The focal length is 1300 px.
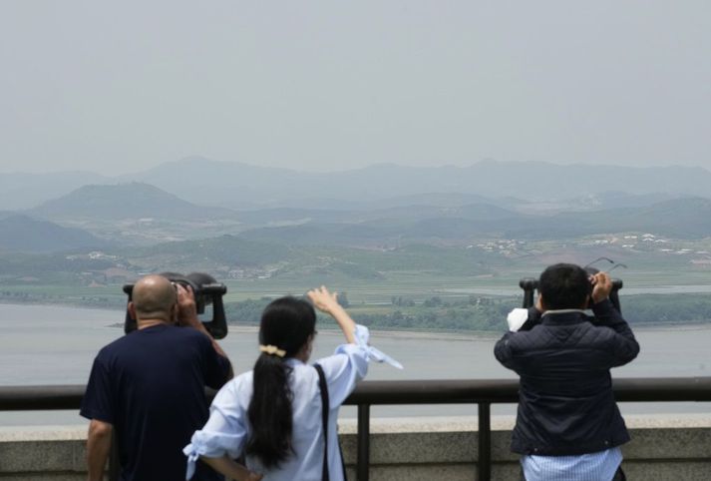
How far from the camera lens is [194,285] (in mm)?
5688

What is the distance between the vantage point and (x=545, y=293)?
18.4 feet

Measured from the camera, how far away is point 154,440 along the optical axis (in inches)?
201

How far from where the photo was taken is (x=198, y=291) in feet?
18.7

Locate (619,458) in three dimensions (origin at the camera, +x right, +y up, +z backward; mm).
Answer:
(1167, -962, -5719)

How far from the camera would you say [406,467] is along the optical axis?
7027 mm

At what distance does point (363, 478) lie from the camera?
6.90 metres

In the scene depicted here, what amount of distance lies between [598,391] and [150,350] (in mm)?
1945

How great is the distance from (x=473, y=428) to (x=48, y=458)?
7.43ft

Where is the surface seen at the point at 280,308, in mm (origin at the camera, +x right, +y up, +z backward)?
(-265, -242, -4586)

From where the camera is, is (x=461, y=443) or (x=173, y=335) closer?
(x=173, y=335)

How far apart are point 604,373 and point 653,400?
1.40 meters

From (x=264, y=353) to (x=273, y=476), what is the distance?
1.50 feet

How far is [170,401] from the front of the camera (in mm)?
5082

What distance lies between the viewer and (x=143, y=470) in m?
5.12

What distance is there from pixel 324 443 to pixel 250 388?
345mm

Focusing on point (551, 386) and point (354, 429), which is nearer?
point (551, 386)

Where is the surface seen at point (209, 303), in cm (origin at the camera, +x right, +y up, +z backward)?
(-66, -29, -591)

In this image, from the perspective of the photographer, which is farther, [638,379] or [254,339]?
[638,379]

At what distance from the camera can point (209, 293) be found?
580 cm

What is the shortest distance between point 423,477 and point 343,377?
98.3 inches
